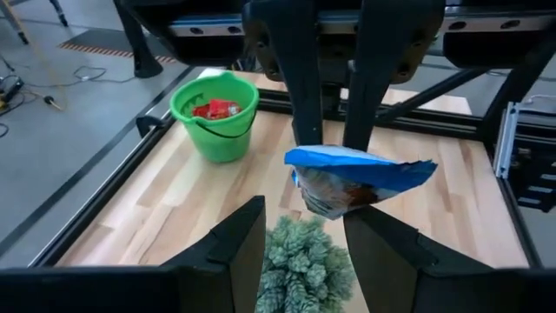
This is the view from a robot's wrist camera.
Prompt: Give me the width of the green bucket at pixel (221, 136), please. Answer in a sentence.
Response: I'd put it at 157 mm.

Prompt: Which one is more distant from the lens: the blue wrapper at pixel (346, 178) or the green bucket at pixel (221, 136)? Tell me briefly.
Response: Probably the green bucket.

